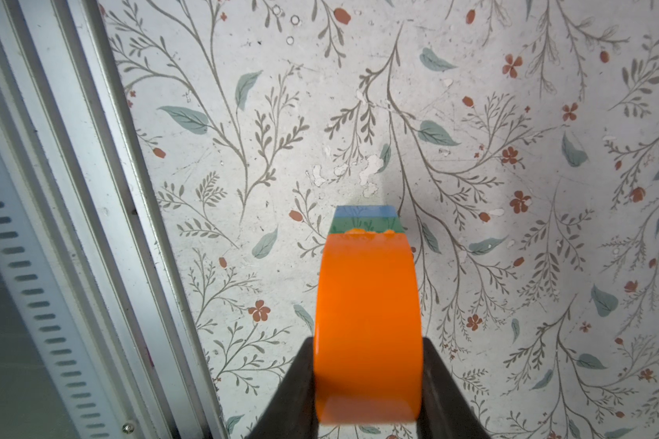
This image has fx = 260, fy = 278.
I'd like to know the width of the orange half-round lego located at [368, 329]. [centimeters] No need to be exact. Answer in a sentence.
The orange half-round lego located at [368, 329] is approximately 3 cm in width.
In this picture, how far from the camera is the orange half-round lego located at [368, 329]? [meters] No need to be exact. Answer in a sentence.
From the viewpoint of this photo, the orange half-round lego located at [368, 329] is 0.08 m away.
